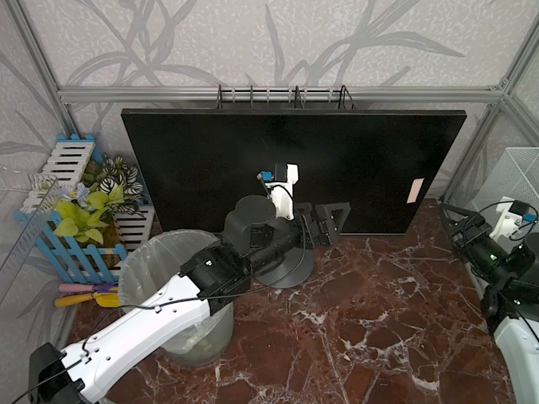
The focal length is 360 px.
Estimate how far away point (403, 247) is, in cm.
110.7
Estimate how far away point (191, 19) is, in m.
0.84
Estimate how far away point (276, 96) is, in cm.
95.2
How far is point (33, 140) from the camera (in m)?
0.90
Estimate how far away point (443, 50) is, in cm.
89.8
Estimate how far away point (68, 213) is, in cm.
82.5
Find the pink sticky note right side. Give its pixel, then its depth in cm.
(412, 197), 79.6 cm
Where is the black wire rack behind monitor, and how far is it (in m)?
(226, 95), 0.958 m
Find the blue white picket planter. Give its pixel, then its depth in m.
(66, 164), 0.938 m
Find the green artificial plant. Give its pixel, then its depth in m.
(106, 181), 0.869 m
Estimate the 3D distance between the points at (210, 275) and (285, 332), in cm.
48.9
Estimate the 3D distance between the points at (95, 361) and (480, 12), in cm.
105.5
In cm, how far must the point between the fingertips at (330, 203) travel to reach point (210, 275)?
26.7
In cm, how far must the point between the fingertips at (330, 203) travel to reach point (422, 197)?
28.0
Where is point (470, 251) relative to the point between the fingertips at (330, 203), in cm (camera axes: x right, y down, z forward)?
26.6, 8.6, 2.3
